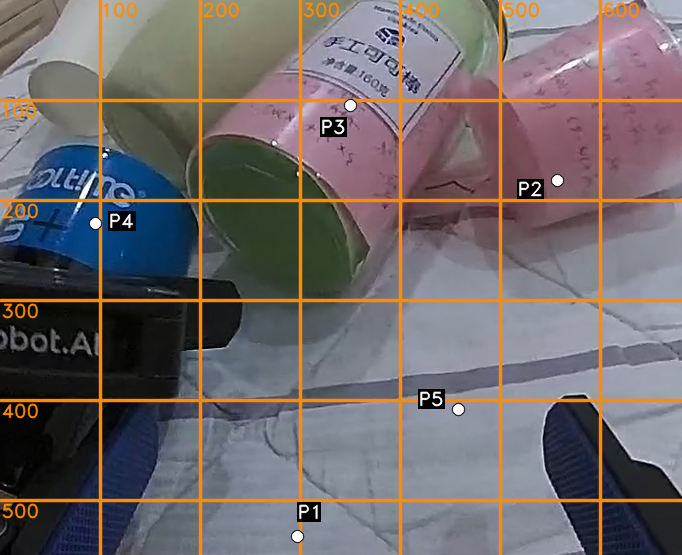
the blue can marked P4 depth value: 16cm
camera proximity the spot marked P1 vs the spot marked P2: The spot marked P1
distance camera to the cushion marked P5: 17cm
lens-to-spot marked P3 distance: 17cm
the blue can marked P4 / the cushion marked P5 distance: 11cm
